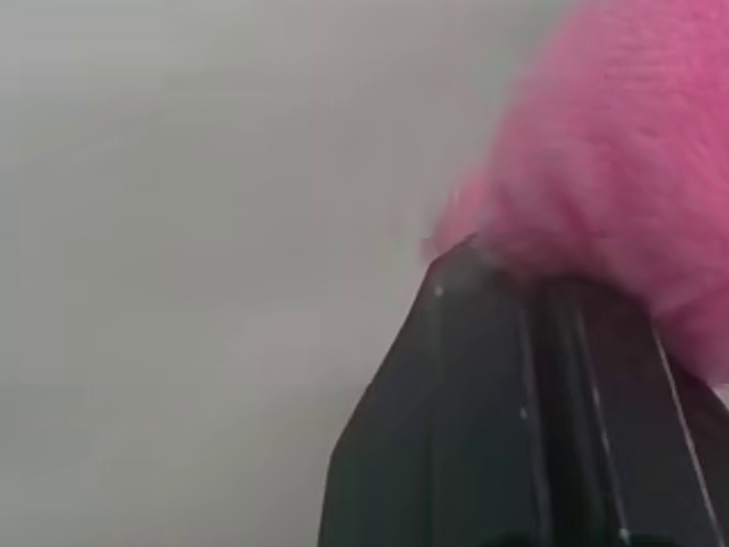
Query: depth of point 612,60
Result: 72 millimetres
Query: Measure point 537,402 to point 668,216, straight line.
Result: 18 millimetres
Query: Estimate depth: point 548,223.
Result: 73 millimetres
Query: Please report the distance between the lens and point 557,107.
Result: 75 millimetres
